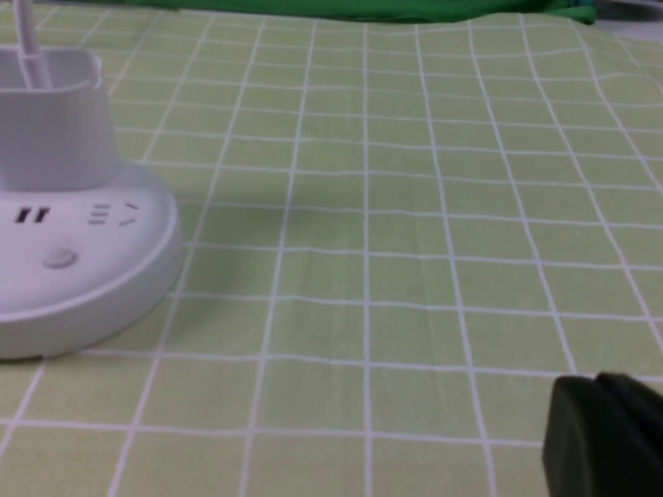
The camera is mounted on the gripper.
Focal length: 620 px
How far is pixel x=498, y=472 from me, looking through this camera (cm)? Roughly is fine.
25 cm

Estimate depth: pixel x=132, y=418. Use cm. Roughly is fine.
27 cm

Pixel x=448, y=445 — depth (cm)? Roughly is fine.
26 cm

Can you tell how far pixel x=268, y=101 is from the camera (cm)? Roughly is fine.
49 cm

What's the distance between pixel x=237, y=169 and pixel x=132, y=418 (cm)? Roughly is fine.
19 cm

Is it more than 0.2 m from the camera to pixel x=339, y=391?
Yes

